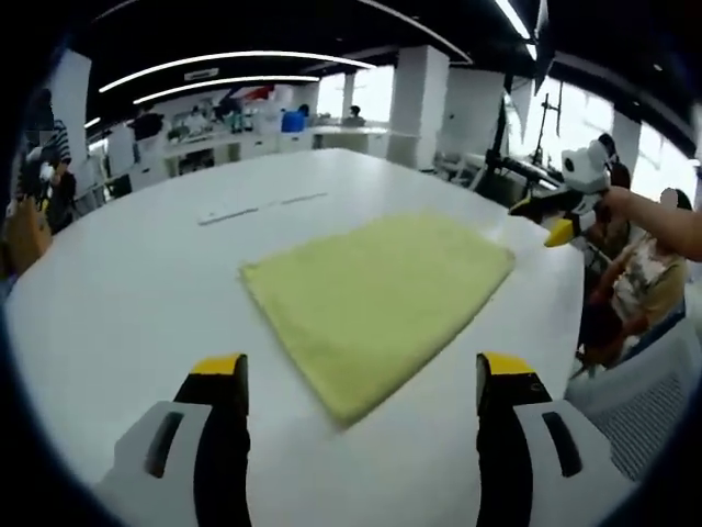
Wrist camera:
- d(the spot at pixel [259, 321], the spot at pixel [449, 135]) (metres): 5.01
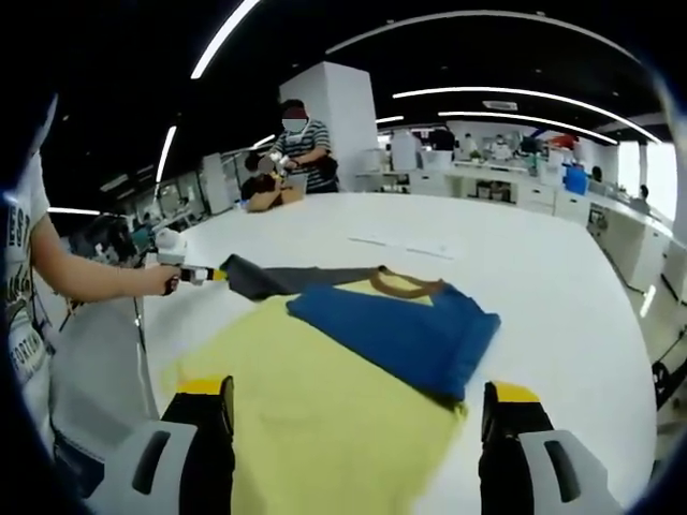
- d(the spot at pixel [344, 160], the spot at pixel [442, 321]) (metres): 3.06
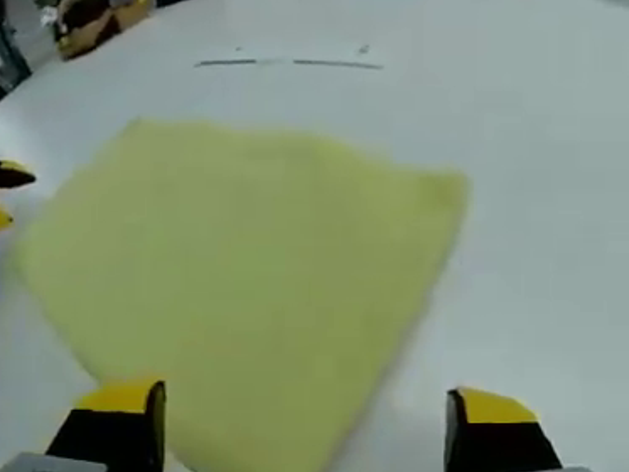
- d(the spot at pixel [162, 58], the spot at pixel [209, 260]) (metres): 0.54
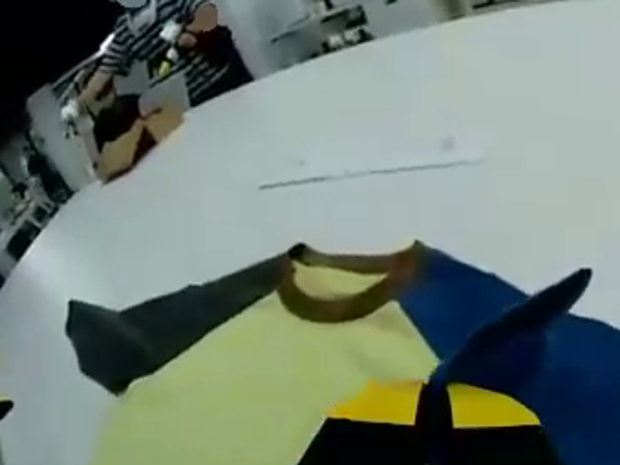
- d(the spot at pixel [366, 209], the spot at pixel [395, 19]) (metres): 2.13
